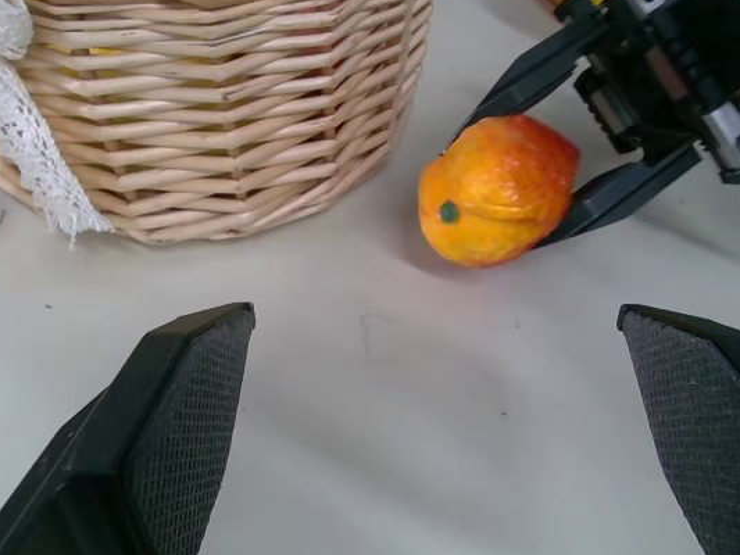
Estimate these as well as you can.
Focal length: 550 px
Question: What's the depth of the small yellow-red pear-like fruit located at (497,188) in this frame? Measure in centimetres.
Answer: About 16.4 centimetres

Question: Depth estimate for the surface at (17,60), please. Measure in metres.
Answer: About 0.142 metres

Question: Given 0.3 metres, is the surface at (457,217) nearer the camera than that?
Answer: Yes

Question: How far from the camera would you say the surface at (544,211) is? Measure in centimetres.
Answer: About 17.0 centimetres

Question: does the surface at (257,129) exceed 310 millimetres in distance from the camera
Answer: No

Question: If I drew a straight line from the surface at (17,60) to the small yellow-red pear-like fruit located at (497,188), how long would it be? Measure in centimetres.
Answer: About 13.3 centimetres

